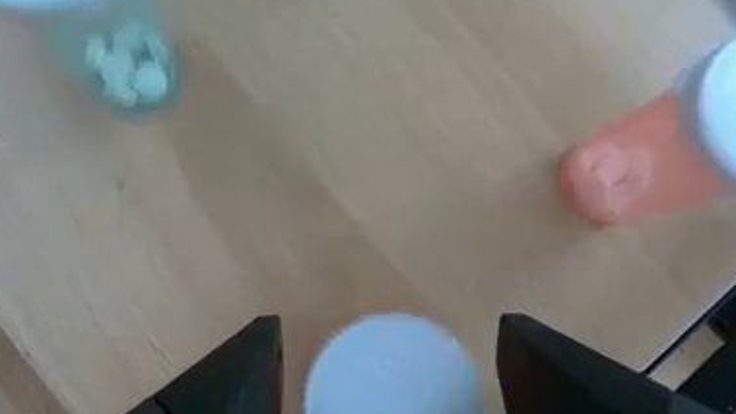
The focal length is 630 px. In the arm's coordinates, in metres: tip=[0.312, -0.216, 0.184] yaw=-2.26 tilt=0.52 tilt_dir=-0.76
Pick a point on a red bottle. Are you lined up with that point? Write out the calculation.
Red bottle: at (639, 164)
Where the gripper would land: (402, 337)
Error right in the picture ~ 0.054 m
Error up in the picture ~ 0.037 m
Picture right, in the arm's axes = (cos(yaw), sin(yaw)) = (cos(-2.26), sin(-2.26)) = (-0.636, -0.772)
Picture up, in the arm's axes = (-sin(yaw), cos(yaw)) = (0.772, -0.636)
Move = error right * picture right + error up * picture up = 0.054 * (-0.636, -0.772) + 0.037 * (0.772, -0.636) = (-0.006, -0.065) m
Target = tip + move = (0.312, -0.216) + (-0.006, -0.065) = (0.306, -0.281) m
Distance to move = sqrt((-0.006)**2 + (-0.065)**2) = 0.065 m
Lined up (within 0.02 m)? 0.065 >= 0.02, so no
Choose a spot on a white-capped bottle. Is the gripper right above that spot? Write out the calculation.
White-capped bottle: at (391, 407)
Where the gripper would land: (402, 337)
Error right in the picture ~ -0.004 m
Error up in the picture ~ -0.010 m
Picture right, in the arm's axes = (cos(yaw), sin(yaw)) = (cos(-2.26), sin(-2.26)) = (-0.636, -0.772)
Picture up, in the arm's axes = (-sin(yaw), cos(yaw)) = (0.772, -0.636)
Move = error right * picture right + error up * picture up = -0.004 * (-0.636, -0.772) + (-0.010) * (0.772, -0.636) = (-0.005, 0.009) m
Target = tip + move = (0.312, -0.216) + (-0.005, 0.009) = (0.307, -0.207) m
Distance to move = sqrt((-0.005)**2 + 0.009**2) = 0.010 m
Lined up (within 0.02 m)? 0.010 < 0.02, so yes
